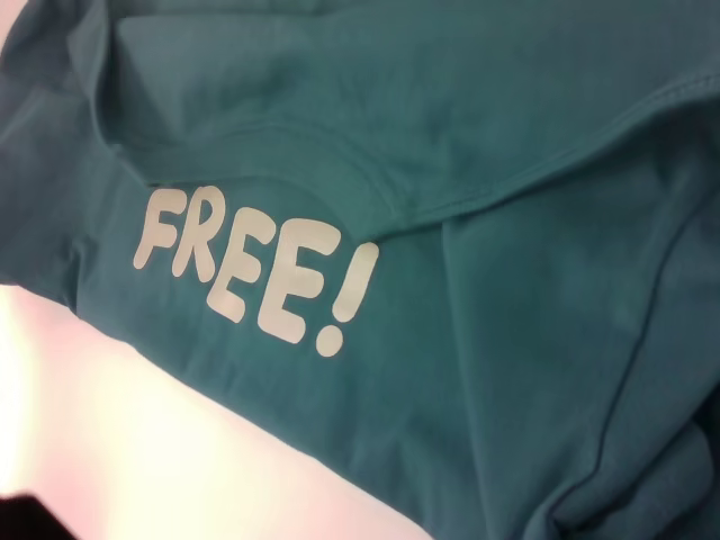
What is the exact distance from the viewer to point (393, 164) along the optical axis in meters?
0.28

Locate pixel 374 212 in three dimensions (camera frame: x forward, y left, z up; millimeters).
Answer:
(282, -3, 25)

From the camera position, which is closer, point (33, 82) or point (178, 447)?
point (178, 447)

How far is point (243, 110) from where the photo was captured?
0.35 m

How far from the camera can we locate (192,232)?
14.24 inches

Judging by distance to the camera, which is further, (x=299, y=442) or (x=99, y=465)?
(x=99, y=465)

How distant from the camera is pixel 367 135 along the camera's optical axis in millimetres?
292

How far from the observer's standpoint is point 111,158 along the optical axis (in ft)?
1.38

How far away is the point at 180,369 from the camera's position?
35.0 centimetres

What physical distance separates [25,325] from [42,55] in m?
0.19

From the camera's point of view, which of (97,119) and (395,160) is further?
(97,119)

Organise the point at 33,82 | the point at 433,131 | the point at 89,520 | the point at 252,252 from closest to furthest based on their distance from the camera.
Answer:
the point at 433,131
the point at 252,252
the point at 89,520
the point at 33,82

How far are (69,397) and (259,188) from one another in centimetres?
20.8

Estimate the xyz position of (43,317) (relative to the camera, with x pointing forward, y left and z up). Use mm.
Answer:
(468, 220, -31)

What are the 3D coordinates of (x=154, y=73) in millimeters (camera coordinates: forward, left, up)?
(394, 122, 114)

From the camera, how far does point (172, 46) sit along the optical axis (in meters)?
0.38

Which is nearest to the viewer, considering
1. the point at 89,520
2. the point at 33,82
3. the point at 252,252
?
the point at 252,252

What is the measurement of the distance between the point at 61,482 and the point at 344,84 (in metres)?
0.31

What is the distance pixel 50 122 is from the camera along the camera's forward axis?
46.1 cm

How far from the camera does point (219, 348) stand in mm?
336

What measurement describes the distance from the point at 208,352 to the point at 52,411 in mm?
172

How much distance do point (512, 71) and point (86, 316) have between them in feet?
0.97

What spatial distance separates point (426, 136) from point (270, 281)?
0.10 meters
